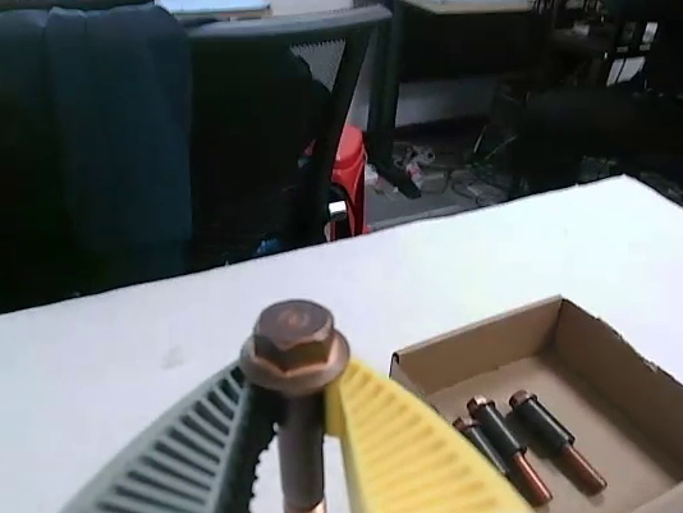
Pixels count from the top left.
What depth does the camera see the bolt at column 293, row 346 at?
Approx. 103 millimeters

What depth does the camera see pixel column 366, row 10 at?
Approx. 616 millimeters

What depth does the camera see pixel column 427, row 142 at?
Approx. 2350 millimeters

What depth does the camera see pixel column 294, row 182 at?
Approx. 743 millimeters

